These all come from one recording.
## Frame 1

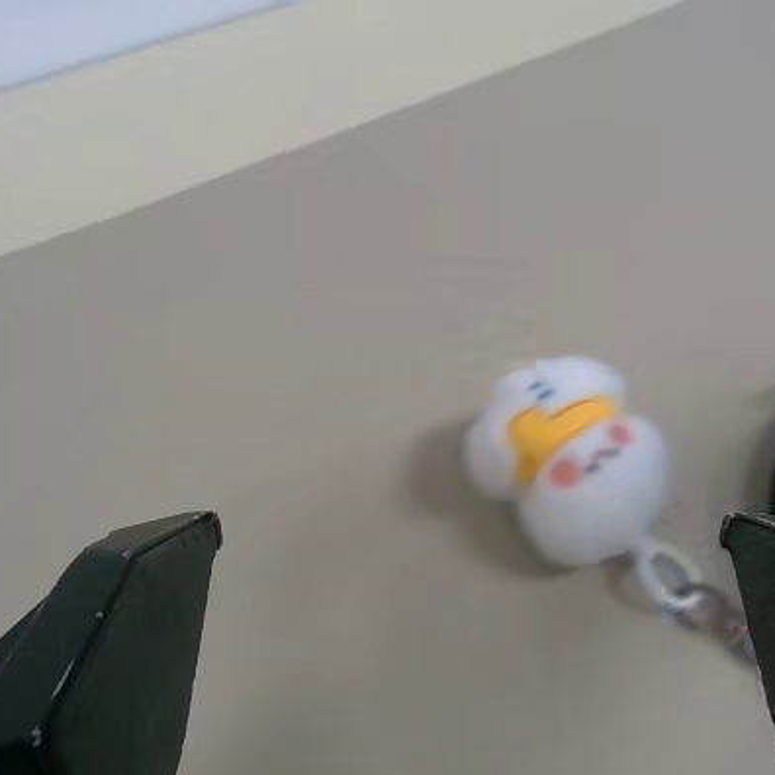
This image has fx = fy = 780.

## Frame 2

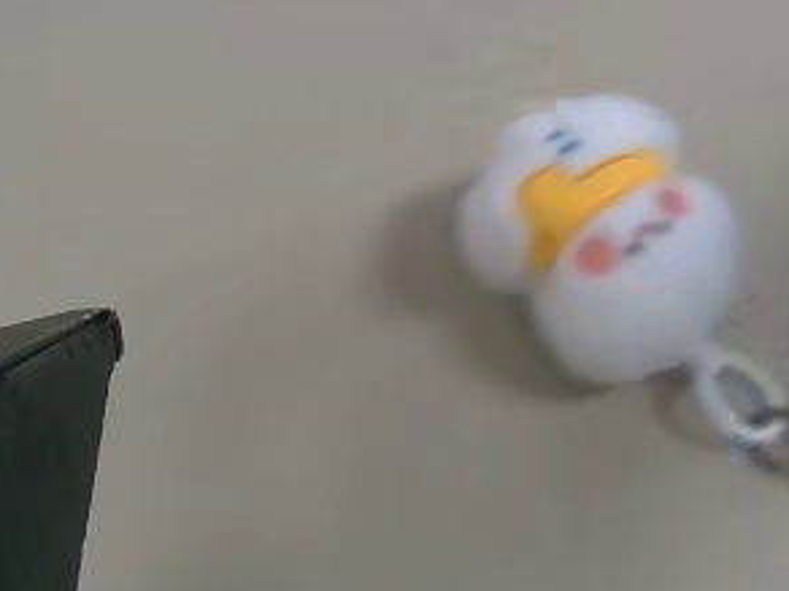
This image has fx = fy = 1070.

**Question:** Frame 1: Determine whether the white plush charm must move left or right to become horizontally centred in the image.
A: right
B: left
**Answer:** B

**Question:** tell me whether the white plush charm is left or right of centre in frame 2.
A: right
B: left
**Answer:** A

